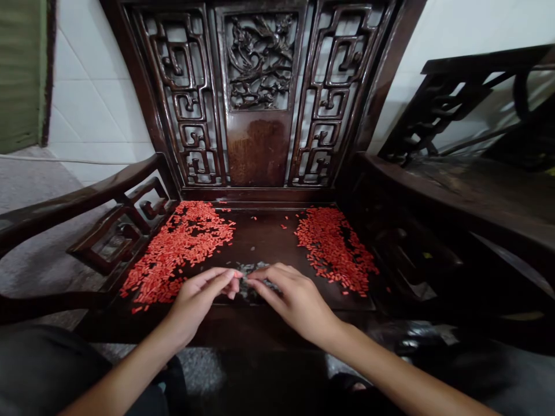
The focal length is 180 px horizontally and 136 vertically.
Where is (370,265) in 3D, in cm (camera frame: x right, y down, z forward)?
(20.6, 17.3, 45.3)

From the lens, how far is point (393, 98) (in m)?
0.543

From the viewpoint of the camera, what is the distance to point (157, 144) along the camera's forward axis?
1.517 ft

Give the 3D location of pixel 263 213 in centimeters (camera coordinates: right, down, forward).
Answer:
(-4.8, 2.2, 60.3)

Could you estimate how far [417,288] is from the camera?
393mm

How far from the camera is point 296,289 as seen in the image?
0.810 ft

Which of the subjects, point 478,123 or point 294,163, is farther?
point 478,123

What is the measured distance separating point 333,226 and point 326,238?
0.066 m

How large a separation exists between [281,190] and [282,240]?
23.1cm

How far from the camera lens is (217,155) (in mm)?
510

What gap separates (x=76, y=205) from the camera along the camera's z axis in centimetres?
22.8

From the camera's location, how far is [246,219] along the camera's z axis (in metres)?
0.565

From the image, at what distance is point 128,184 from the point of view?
0.337 m

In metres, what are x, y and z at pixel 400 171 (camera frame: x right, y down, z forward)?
(0.264, -0.108, 0.447)

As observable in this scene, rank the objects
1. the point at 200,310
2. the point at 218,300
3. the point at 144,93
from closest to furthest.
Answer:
the point at 200,310, the point at 218,300, the point at 144,93

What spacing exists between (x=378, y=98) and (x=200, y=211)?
612 millimetres

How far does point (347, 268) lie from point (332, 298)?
94 millimetres

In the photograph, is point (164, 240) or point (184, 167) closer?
point (164, 240)

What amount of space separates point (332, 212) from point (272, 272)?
16.42 inches

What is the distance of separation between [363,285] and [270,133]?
0.519 meters

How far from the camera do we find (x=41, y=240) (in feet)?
1.620

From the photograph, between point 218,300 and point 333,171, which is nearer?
point 218,300

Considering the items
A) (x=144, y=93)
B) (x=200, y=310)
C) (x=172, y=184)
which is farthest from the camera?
(x=172, y=184)
